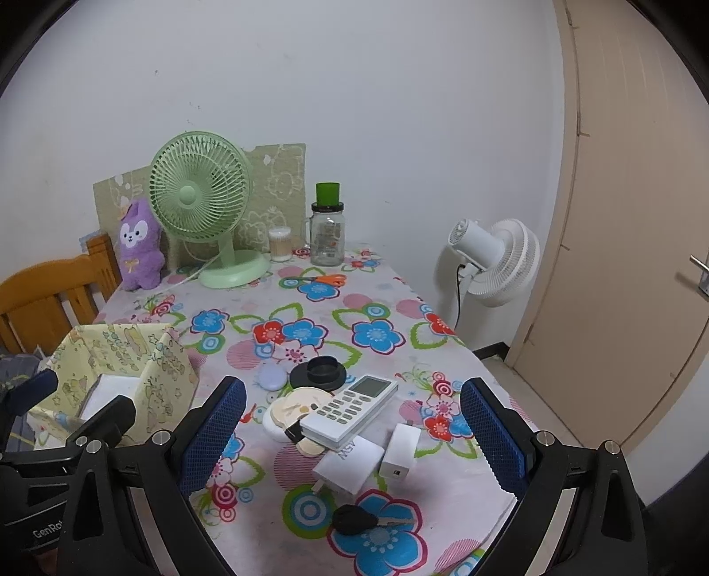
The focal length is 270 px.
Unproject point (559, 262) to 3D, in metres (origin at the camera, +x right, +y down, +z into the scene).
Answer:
(0.903, -0.181, 0.936)

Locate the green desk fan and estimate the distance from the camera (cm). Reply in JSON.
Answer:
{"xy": [208, 208], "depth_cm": 40.2}

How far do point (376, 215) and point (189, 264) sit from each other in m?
0.535

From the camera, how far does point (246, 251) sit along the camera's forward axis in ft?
2.100

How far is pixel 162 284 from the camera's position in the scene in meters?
0.543

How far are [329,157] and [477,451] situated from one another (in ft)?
2.238

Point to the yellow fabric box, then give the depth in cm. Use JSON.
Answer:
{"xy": [133, 376], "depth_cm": 28.1}

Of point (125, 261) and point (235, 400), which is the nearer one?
point (235, 400)

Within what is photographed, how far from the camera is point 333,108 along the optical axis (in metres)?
0.555

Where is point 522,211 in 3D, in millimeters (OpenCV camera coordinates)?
(684, -371, 903)

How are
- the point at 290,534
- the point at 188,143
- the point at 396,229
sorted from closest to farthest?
the point at 290,534
the point at 188,143
the point at 396,229

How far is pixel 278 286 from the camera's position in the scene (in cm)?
53.5

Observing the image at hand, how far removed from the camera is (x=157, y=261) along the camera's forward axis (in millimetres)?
515

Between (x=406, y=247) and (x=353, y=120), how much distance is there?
1.372ft

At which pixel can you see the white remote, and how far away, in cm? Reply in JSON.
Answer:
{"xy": [350, 410], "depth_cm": 24.7}

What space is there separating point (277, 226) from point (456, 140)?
593 mm

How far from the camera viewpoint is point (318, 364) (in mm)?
343

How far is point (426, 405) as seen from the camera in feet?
0.992

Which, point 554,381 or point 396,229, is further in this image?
point 554,381

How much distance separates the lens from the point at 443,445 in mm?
252
